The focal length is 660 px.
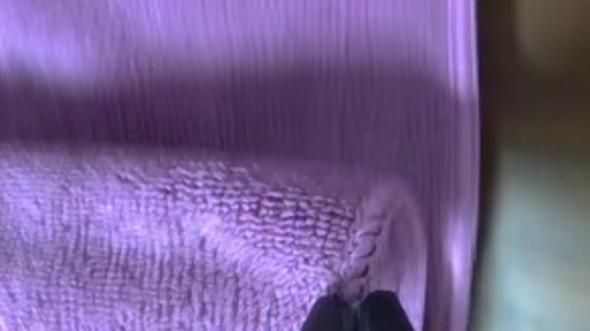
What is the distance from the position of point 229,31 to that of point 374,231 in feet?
0.172

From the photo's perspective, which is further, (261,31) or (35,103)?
(35,103)

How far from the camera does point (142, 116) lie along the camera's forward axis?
14.8 cm

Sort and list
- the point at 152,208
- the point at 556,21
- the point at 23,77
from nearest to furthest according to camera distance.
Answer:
the point at 556,21, the point at 152,208, the point at 23,77

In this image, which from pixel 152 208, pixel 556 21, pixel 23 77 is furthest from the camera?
pixel 23 77

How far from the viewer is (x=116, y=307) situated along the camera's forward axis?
0.133 m

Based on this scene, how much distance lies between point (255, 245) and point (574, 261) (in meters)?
0.058

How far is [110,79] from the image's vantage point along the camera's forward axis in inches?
5.85

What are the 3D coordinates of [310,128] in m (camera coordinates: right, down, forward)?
(0.003, -0.008, 0.133)

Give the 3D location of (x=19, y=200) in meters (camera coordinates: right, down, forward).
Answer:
(-0.057, 0.007, 0.143)

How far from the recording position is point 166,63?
14.2 cm

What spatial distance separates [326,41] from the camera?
0.414 feet

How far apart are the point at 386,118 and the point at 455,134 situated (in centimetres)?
1.4

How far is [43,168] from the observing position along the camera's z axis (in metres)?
0.142

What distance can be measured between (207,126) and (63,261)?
0.039m

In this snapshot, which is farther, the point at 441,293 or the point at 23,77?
the point at 23,77

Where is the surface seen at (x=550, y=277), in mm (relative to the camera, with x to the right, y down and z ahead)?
(48, 21, 121)

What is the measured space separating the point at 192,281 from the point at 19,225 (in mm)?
45

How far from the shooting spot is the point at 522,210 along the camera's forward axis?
0.393 feet

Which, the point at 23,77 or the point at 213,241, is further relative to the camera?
the point at 23,77

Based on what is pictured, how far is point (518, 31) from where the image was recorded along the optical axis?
0.112m

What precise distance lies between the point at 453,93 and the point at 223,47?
0.048 meters

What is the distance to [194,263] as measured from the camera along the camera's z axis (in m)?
0.124
